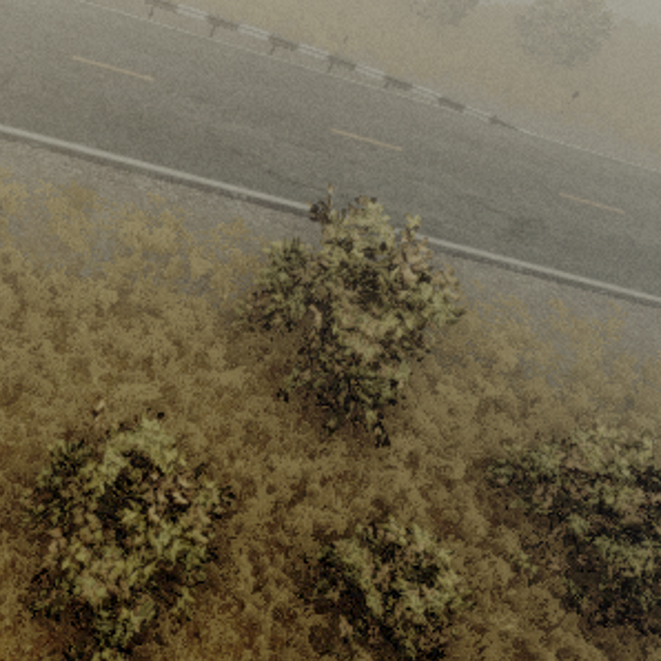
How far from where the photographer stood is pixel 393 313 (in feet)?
39.2

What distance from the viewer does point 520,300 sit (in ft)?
60.1

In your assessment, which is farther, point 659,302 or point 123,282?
point 659,302

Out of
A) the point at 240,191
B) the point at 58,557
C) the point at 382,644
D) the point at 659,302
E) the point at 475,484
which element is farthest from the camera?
the point at 659,302

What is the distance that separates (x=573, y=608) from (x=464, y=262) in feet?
26.2

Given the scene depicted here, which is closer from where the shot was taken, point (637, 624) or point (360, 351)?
point (360, 351)

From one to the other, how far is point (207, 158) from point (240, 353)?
226 inches

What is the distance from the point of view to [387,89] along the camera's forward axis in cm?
2338

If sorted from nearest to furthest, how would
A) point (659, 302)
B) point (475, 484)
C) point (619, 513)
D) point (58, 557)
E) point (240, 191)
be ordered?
point (58, 557) < point (619, 513) < point (475, 484) < point (240, 191) < point (659, 302)

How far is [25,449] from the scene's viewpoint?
10714mm

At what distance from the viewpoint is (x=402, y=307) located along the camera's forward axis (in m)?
12.4

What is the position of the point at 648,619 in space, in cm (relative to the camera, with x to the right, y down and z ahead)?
(450, 410, 1266)

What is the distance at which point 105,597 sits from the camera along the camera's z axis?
8.22 m

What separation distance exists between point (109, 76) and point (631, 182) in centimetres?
1746

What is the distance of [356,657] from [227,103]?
13.4 meters

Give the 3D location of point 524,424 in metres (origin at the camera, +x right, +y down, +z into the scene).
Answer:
(3.73, 1.72, 16.05)

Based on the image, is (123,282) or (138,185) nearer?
(123,282)

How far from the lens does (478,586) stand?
13.0m

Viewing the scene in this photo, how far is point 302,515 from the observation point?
12.2 meters

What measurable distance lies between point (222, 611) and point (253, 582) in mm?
665

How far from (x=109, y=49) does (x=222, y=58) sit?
363 centimetres

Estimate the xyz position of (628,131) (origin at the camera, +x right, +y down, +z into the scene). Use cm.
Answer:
(1115, -788, 2901)

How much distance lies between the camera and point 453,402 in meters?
15.2
